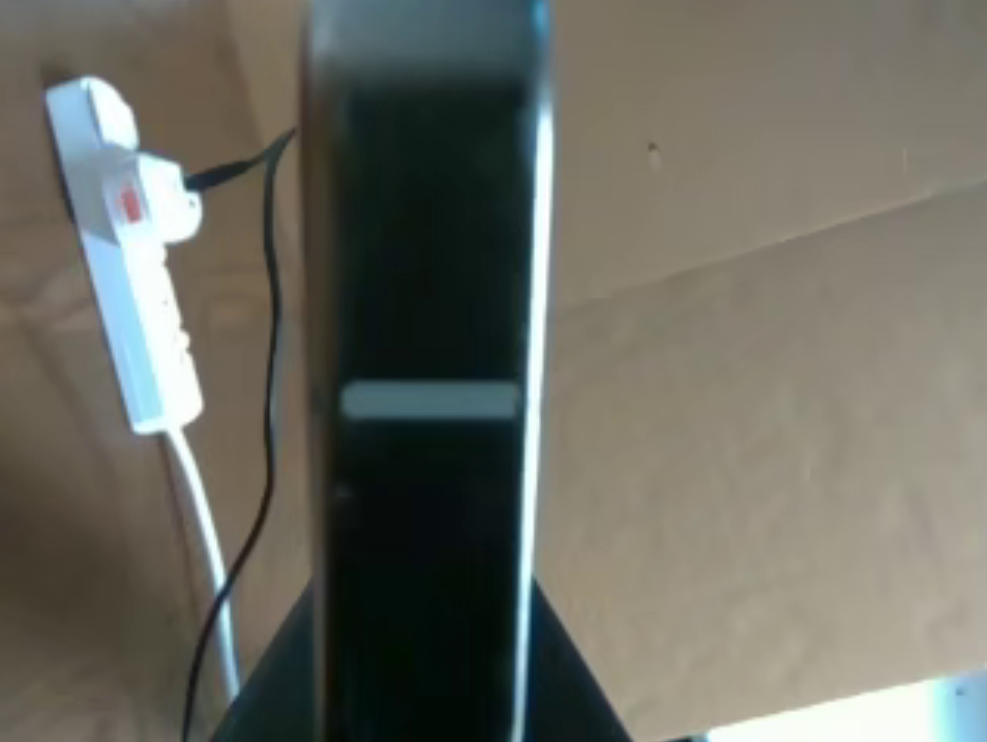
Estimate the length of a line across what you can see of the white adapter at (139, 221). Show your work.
Physical span ≈ 20.3 cm
Edge pixels: (103, 83), (192, 419)
Span in the image = √((192 - 103)² + (419 - 83)²) = 348 px
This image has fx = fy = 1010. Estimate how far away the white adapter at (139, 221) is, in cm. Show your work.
Distance = focal length × physical span / span in the image = 1010 × 20.3 / 348 = 58.9 cm
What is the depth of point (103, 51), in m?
0.684
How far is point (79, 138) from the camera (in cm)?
57.0
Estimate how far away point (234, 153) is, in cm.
92.3
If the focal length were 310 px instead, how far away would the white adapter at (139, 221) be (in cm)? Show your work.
Distance = focal length × physical span / span in the image = 310 × 20.3 / 348 = 18.1 cm
